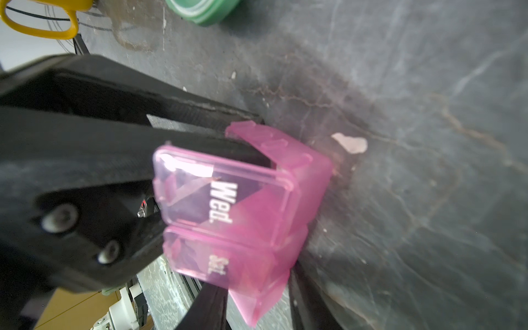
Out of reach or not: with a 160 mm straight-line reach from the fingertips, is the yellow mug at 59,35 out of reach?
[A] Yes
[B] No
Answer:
A
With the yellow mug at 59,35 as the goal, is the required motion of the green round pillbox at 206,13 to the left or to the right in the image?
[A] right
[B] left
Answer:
B
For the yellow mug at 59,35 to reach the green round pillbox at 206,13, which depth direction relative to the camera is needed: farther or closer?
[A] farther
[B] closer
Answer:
B
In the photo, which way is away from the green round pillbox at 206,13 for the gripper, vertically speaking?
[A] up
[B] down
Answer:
B
